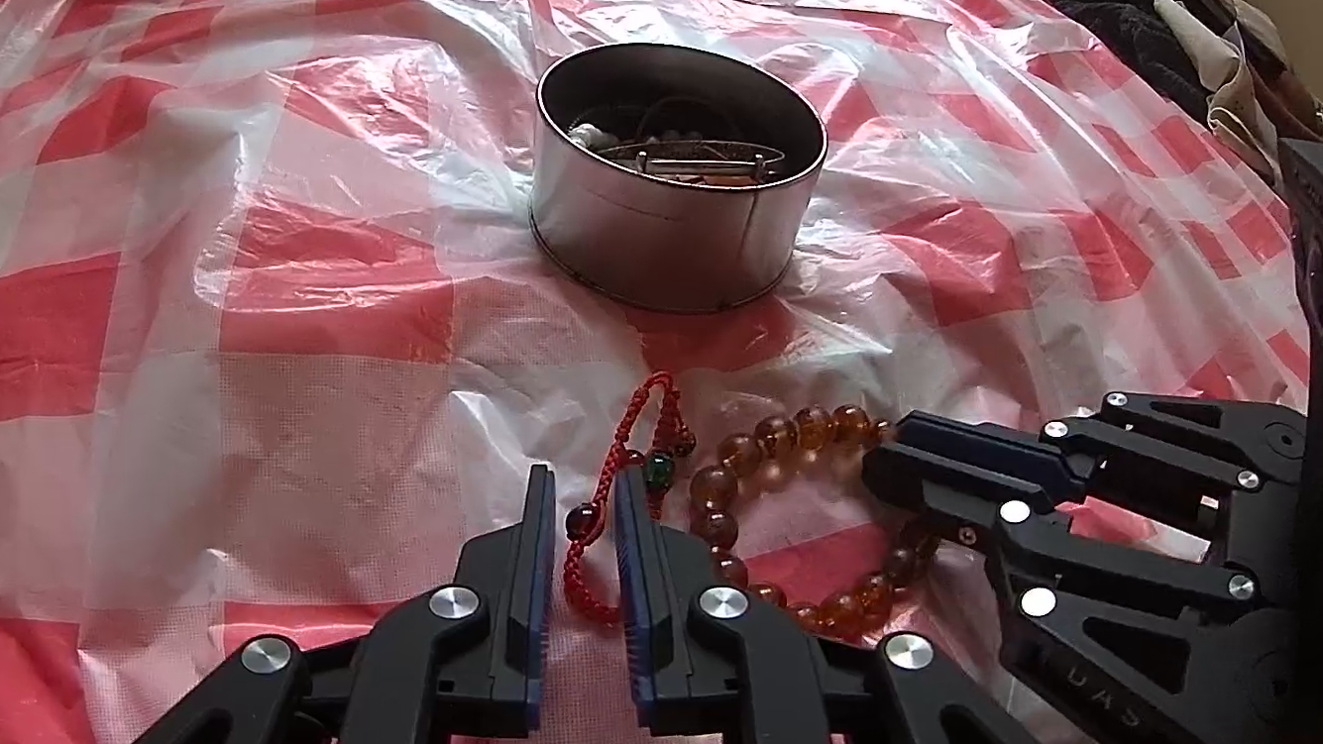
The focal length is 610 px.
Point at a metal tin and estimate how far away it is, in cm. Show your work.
Pixel: (666, 247)
Opposite edges: (535, 170), (813, 186)
Size in pixels = sqrt((813 - 535)^2 + (186 - 170)^2) = 278 px
Real size ≈ 8.5 cm
Distance = focal length * real size / size in pixels = 610 * 8.5 / 278 = 18.7 cm
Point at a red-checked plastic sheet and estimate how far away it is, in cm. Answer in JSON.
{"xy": [181, 323], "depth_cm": 12.3}
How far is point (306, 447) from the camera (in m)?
0.123
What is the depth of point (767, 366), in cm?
17.0
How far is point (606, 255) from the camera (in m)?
0.182
